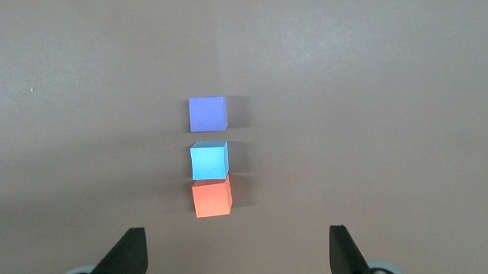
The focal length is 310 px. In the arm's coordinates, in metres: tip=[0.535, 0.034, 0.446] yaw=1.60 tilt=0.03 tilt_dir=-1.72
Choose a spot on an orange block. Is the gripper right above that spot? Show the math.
Orange block: pixel (213, 193)
Where the gripper would land: (256, 124)
Error right in the image: about -0.081 m
Error up in the image: about -0.119 m
Image right, in the arm's axes = (cos(yaw), sin(yaw)) = (cos(1.60), sin(1.60)) = (-0.029, 1.000)
Image up, in the arm's axes = (-sin(yaw), cos(yaw)) = (-1.000, -0.029)
Move = error right * image right + error up * image up = -0.081 * (-0.029, 1.000) + (-0.119) * (-1.000, -0.029) = (0.121, -0.078) m
New position = tip + move = (0.535, 0.034) + (0.121, -0.078) = (0.656, -0.044) m
Distance to move = sqrt(0.121^2 + (-0.078)^2) = 0.144 m
Lined up (within 0.02 m)? 0.144 >= 0.02, so no
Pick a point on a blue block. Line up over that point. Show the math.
Blue block: pixel (207, 111)
Where the gripper would land: (256, 124)
Error right in the image: about -0.085 m
Error up in the image: about 0.030 m
Image right, in the arm's axes = (cos(yaw), sin(yaw)) = (cos(1.60), sin(1.60)) = (-0.029, 1.000)
Image up, in the arm's axes = (-sin(yaw), cos(yaw)) = (-1.000, -0.029)
Move = error right * image right + error up * image up = -0.085 * (-0.029, 1.000) + 0.030 * (-1.000, -0.029) = (-0.028, -0.086) m
New position = tip + move = (0.535, 0.034) + (-0.028, -0.086) = (0.507, -0.052) m
Distance to move = sqrt((-0.028)^2 + (-0.086)^2) = 0.090 m
Lined up to begin with (within 0.02 m)? 0.090 >= 0.02, so no
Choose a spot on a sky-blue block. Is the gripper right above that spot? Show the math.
Sky-blue block: pixel (209, 155)
Where the gripper would land: (256, 124)
Error right in the image: about -0.083 m
Error up in the image: about -0.049 m
Image right, in the arm's axes = (cos(yaw), sin(yaw)) = (cos(1.60), sin(1.60)) = (-0.029, 1.000)
Image up, in the arm's axes = (-sin(yaw), cos(yaw)) = (-1.000, -0.029)
Move = error right * image right + error up * image up = -0.083 * (-0.029, 1.000) + (-0.049) * (-1.000, -0.029) = (0.051, -0.082) m
New position = tip + move = (0.535, 0.034) + (0.051, -0.082) = (0.586, -0.048) m
Distance to move = sqrt(0.051^2 + (-0.082)^2) = 0.097 m
Lined up (within 0.02 m)? 0.097 >= 0.02, so no
